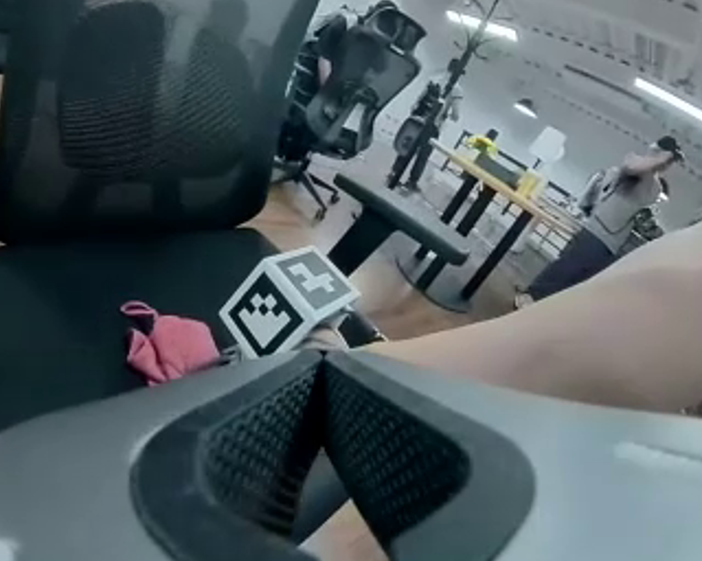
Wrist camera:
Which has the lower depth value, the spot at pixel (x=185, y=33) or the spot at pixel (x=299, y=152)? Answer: spot at pixel (x=185, y=33)
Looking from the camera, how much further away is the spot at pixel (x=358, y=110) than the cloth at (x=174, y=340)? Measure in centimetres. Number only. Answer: 112
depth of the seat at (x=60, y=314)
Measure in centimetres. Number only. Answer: 30
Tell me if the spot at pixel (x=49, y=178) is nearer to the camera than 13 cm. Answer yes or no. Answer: no
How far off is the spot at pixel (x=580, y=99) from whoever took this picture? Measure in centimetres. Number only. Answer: 362
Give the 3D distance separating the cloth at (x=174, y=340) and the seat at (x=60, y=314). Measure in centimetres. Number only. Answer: 13
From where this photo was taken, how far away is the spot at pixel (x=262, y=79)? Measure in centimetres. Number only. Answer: 44
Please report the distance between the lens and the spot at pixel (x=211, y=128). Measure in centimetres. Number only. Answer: 42
